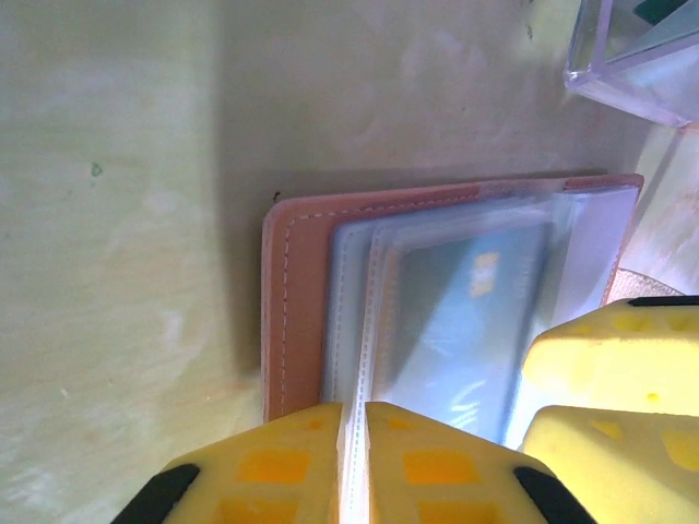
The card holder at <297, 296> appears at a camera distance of 0.080 meters.
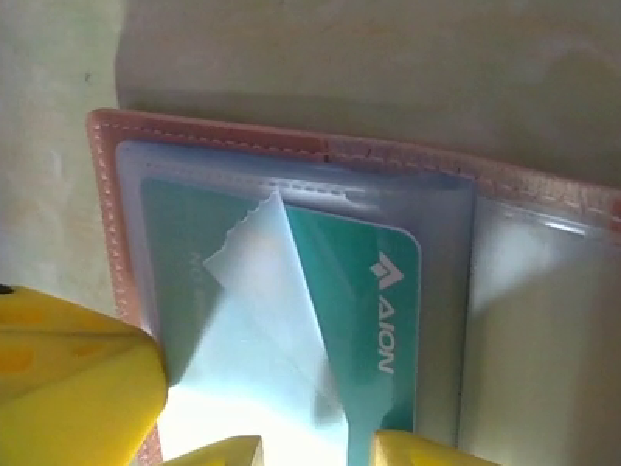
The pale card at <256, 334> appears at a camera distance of 0.101 meters.
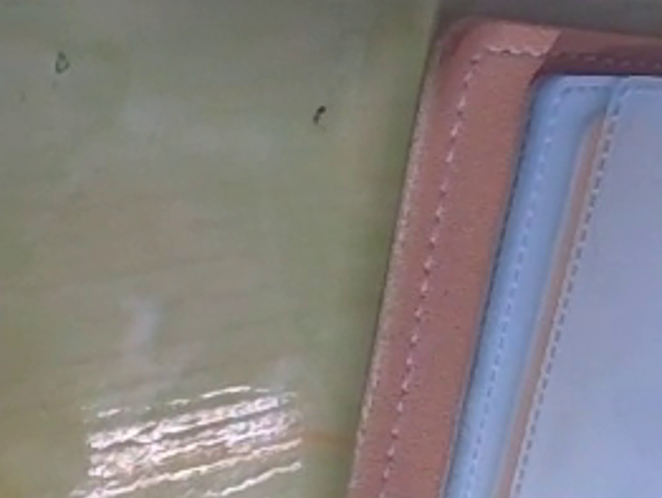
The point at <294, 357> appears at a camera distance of 0.113 meters.
